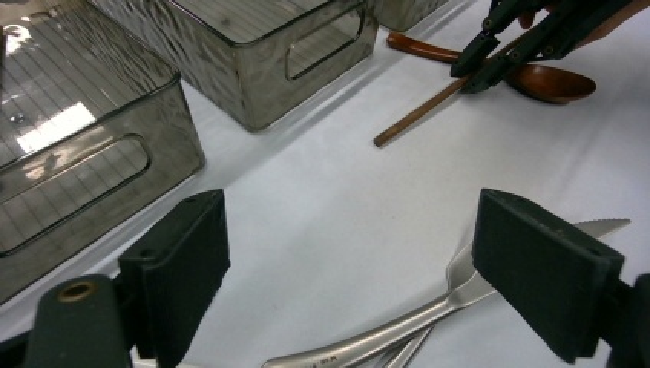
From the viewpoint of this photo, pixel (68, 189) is 21.5 cm away.
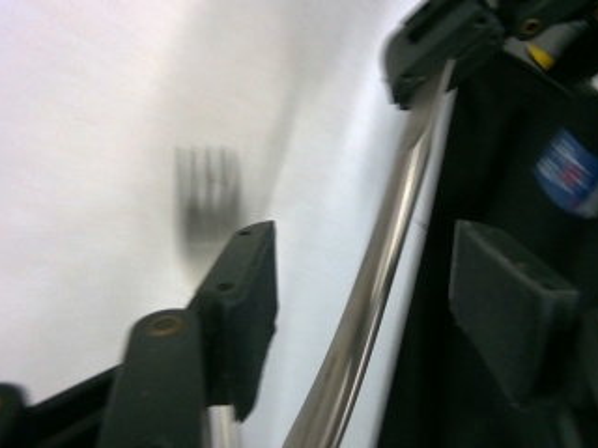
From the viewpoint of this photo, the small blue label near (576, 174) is 24.0 cm away.
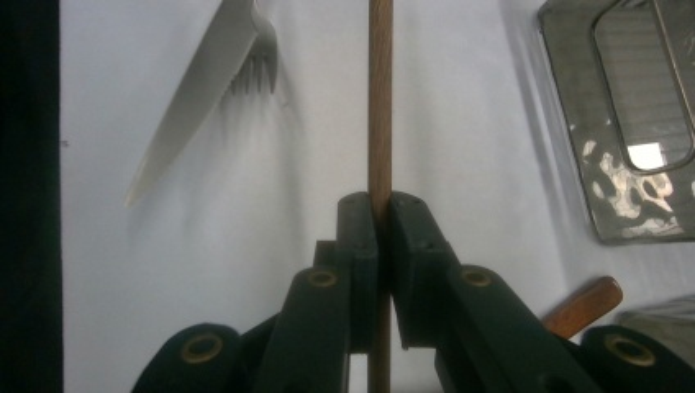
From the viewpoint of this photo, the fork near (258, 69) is 18.0 cm away.
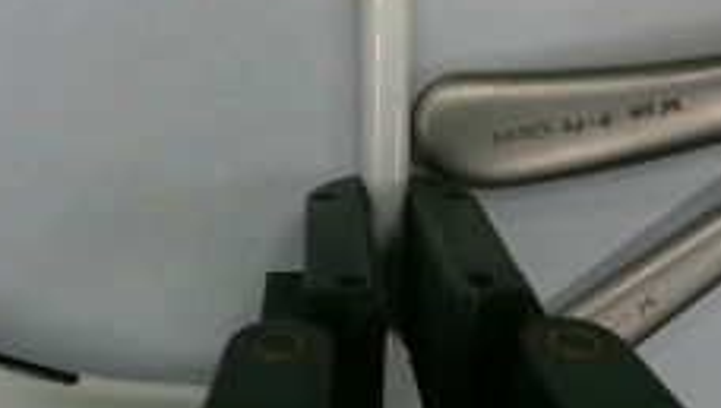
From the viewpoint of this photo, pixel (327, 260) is 7.8 cm away.
